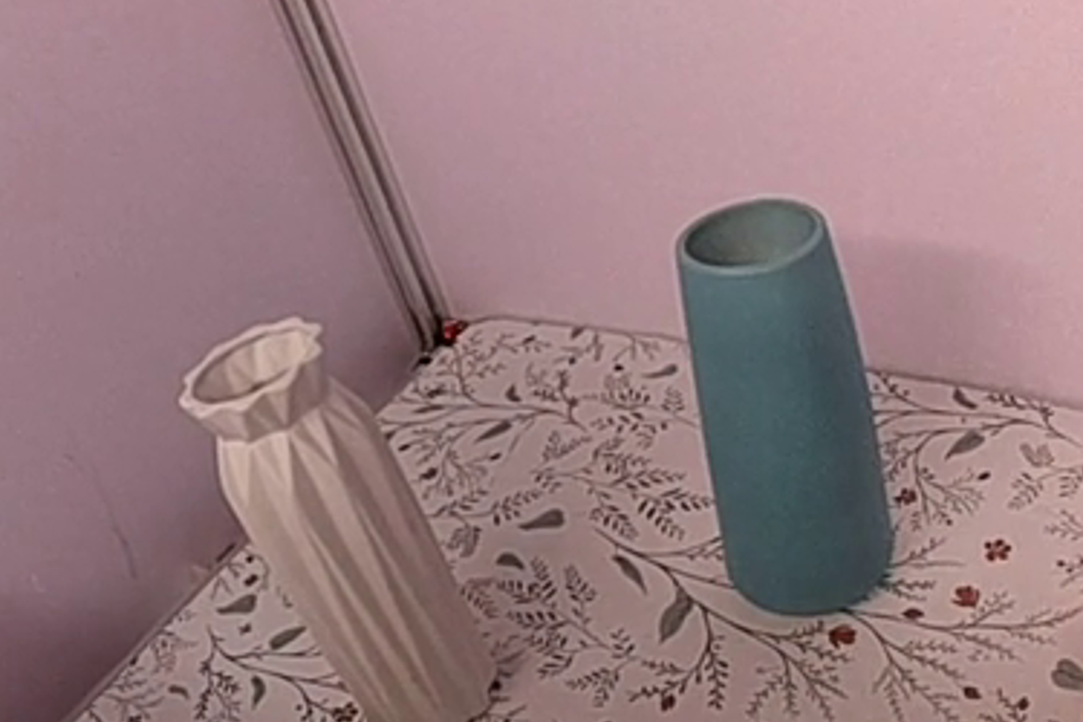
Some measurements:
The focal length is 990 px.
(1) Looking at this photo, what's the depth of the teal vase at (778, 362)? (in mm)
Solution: Maybe 426 mm.
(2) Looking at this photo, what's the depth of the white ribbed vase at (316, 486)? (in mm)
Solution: Maybe 431 mm.
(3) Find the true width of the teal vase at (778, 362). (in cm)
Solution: 8.3 cm, roughly.
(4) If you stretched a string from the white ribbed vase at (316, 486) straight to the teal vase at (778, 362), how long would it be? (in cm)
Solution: Roughly 21.3 cm in a straight line.
